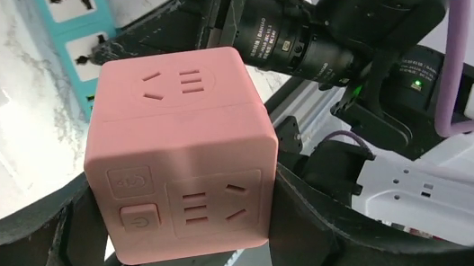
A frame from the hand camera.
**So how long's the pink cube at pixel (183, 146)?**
It measures roughly 81 millimetres.

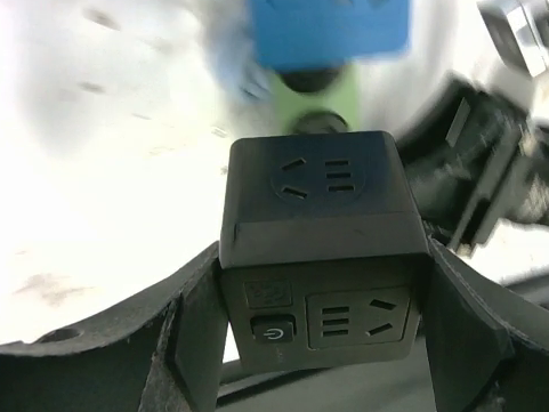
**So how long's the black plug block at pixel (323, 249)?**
It measures roughly 78 millimetres.

